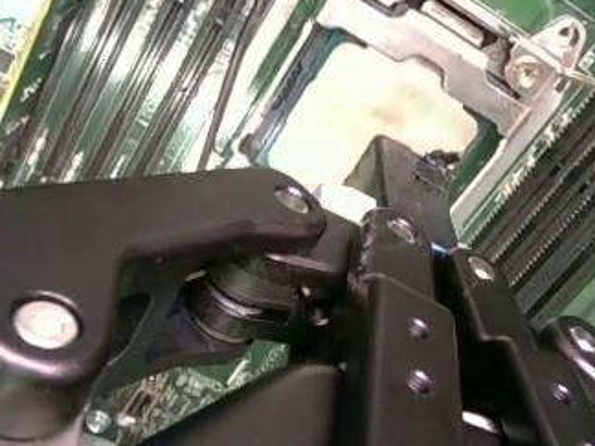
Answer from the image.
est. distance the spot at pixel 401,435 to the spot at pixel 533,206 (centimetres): 14.1
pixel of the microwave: Can't see any microwave.
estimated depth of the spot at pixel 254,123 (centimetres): 18.6
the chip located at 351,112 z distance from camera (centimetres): 18.0
